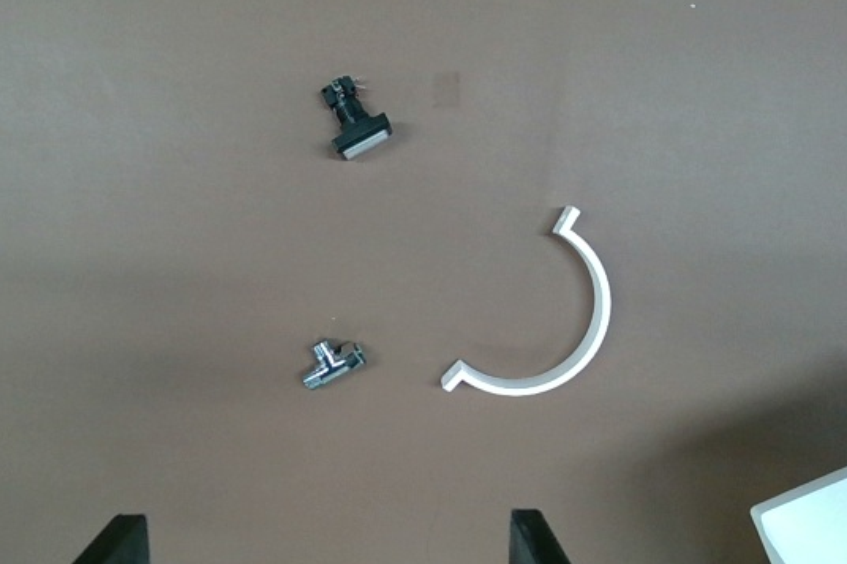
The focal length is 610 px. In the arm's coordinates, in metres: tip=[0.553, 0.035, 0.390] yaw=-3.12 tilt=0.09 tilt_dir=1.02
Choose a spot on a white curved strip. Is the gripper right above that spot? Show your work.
White curved strip: pixel (530, 386)
Spot straight below the gripper: (382, 289)
Error right in the picture ≈ 0.132 m
Error up in the picture ≈ -0.087 m
Picture right, in the arm's axes = (cos(yaw), sin(yaw)) = (cos(-3.12), sin(-3.12)) = (-1.000, -0.022)
Picture up, in the arm's axes = (-sin(yaw), cos(yaw)) = (0.022, -1.000)
Move = error right × picture right + error up × picture up = 0.132 × (-1.000, -0.022) + (-0.087) × (0.022, -1.000) = (-0.134, 0.084) m
New position = tip + move = (0.553, 0.035) + (-0.134, 0.084) = (0.419, 0.119) m
Distance to move = √((-0.134)² + 0.084²) = 0.158 m
Lined up (within 0.02 m)? 0.158 ≥ 0.02, so no
